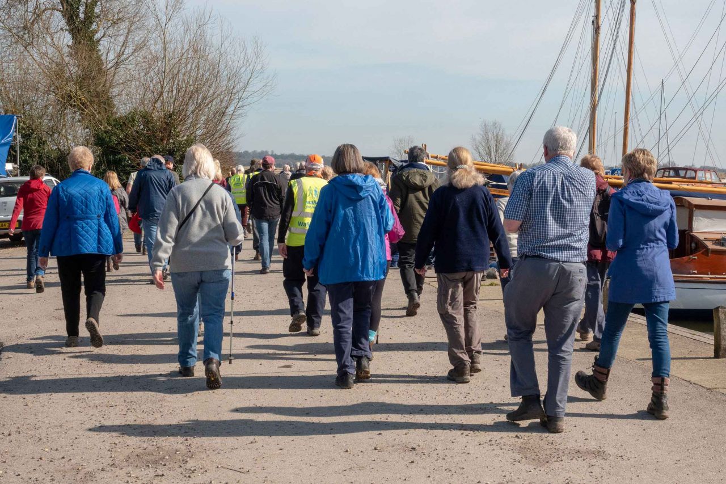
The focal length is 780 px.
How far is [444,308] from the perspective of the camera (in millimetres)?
6273

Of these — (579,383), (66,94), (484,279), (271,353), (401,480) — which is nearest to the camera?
(401,480)

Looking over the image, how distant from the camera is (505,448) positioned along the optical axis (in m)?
4.84

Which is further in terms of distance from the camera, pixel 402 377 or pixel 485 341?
pixel 485 341

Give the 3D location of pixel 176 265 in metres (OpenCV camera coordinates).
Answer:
(-1.48, 0.18, 6.18)

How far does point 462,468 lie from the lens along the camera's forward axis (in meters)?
4.50

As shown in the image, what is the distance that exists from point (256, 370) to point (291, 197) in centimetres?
223

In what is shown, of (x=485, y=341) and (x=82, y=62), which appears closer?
(x=485, y=341)

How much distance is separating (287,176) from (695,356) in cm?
965

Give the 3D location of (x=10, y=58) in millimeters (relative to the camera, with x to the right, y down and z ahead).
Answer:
(-14543, -7581, 32062)

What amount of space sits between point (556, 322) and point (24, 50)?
3127 cm

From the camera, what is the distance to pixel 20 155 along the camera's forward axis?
3156 cm

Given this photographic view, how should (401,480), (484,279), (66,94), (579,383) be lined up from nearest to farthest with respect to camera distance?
(401,480) < (579,383) < (484,279) < (66,94)

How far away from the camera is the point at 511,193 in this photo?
535 centimetres

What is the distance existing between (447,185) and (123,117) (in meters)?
25.2

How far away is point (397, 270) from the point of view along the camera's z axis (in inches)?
569

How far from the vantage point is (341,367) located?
20.4 ft

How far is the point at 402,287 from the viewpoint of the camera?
39.9 ft

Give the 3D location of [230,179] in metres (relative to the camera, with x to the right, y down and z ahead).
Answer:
(-3.15, -1.50, 18.50)

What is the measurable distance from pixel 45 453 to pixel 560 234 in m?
3.52

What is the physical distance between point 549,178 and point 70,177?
192 inches

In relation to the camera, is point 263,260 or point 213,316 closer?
point 213,316

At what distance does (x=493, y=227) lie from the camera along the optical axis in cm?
635
